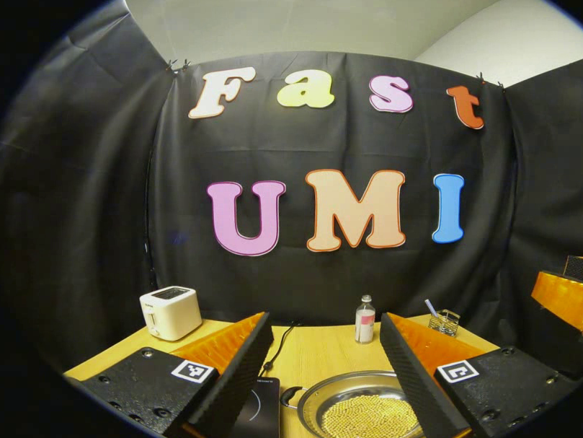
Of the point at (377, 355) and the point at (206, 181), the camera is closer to the point at (377, 355).
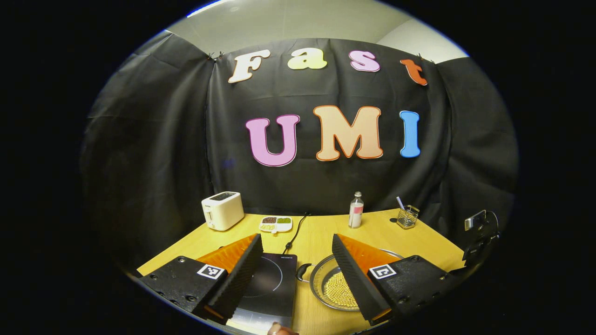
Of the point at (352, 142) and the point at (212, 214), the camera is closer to the point at (212, 214).
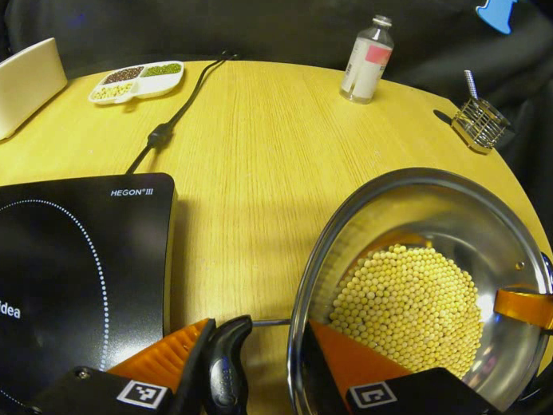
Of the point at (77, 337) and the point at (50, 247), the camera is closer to the point at (77, 337).
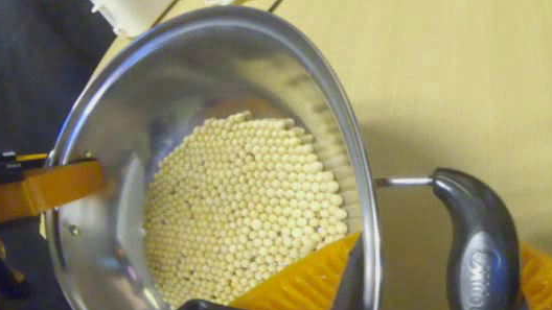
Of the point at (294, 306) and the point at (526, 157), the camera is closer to the point at (294, 306).
